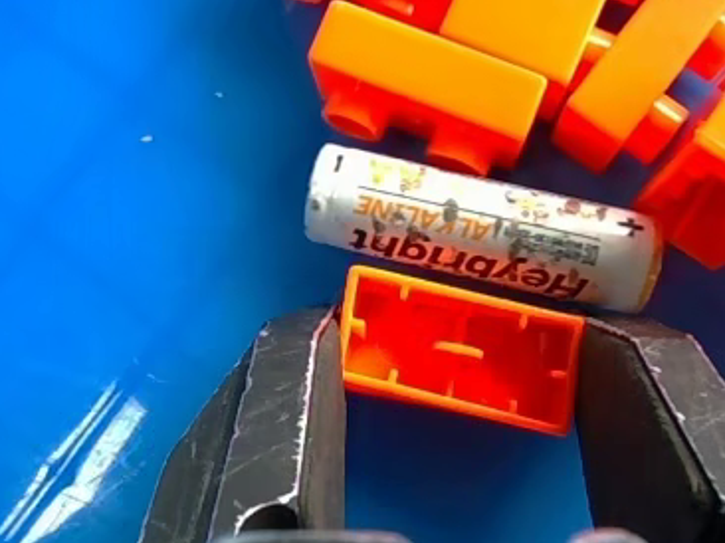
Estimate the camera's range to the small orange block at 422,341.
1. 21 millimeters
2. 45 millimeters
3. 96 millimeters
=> 3
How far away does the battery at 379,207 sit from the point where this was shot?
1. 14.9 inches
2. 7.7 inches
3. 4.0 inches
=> 3
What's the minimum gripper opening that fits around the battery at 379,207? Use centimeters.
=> 1.3 centimeters.
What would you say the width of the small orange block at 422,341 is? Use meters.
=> 0.014 meters.
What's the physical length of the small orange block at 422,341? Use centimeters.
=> 2.9 centimeters.
